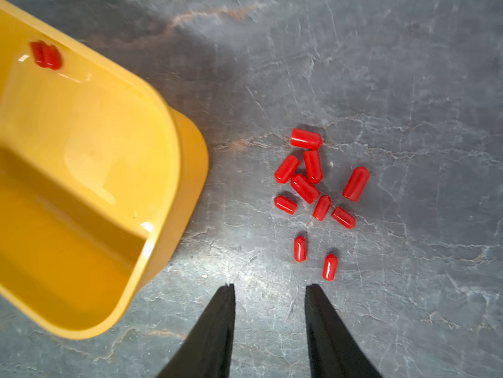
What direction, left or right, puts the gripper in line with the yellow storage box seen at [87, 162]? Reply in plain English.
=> Aligning the TCP with the yellow storage box seen at [87, 162] requires a shift to the left.
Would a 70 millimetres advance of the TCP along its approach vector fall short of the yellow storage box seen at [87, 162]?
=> yep
